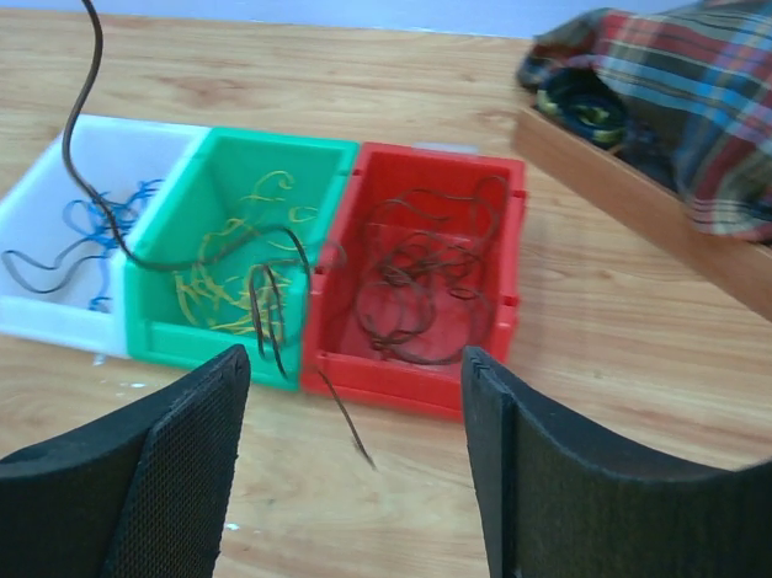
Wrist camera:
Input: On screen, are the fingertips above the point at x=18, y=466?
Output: Yes.
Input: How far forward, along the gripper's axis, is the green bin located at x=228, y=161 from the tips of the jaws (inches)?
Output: That'd be 10.5 inches.
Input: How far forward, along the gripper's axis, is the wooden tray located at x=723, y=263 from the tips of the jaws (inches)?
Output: That'd be 7.1 inches.
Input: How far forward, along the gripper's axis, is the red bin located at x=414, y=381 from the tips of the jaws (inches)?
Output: That'd be 3.3 inches.
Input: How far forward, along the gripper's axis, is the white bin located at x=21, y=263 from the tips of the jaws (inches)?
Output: That'd be 7.2 inches.
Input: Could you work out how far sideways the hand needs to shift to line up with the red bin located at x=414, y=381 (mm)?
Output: Probably 28 millimetres right.
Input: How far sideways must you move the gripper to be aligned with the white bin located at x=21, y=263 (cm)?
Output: About 25.5 centimetres left.
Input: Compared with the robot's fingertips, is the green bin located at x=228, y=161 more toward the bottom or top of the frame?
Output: The green bin located at x=228, y=161 is nearer the top of the frame than the robot's fingertips.
